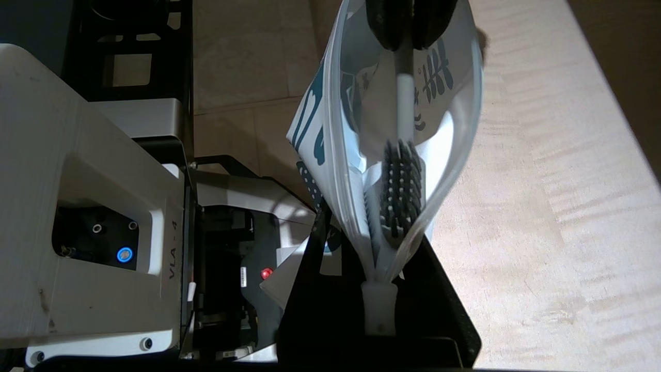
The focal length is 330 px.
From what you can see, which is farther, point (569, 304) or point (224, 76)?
point (224, 76)

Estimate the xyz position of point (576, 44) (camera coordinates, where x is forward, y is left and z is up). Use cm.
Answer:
(26.8, -19.8, 11.5)

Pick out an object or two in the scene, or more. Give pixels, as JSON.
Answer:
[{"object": "toothbrush", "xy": [402, 190]}, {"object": "printed bag", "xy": [449, 103]}]

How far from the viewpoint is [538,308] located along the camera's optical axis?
202 mm

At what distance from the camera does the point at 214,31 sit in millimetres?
1217

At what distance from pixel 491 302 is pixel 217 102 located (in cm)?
108.8

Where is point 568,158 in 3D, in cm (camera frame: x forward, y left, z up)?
(23.5, -16.8, 2.0)

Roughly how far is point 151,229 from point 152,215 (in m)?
0.013

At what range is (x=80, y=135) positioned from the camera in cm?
20.5

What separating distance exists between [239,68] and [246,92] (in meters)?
0.105

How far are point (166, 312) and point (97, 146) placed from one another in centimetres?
17.0

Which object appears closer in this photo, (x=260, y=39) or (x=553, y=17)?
(x=553, y=17)

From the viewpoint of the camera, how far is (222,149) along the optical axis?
1.054m

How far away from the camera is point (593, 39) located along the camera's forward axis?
270 mm

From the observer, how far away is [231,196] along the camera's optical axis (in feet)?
2.449

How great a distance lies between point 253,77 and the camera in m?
1.142

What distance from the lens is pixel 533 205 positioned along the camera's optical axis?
0.733 feet

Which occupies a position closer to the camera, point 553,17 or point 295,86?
point 553,17
